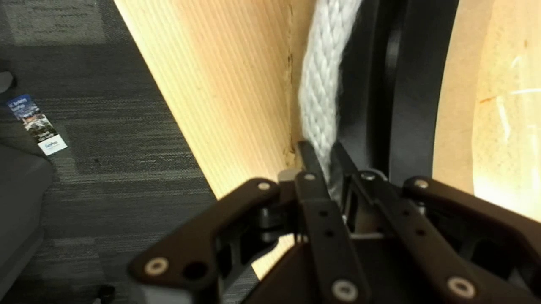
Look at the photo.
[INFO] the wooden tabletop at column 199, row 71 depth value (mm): 221
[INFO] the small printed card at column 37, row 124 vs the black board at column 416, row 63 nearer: black board
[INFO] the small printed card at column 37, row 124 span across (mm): 93
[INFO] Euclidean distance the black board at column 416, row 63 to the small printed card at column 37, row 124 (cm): 132.3
